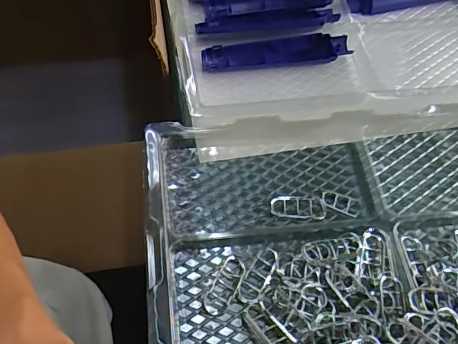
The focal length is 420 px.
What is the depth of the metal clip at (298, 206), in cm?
40.2
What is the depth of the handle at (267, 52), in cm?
48.5
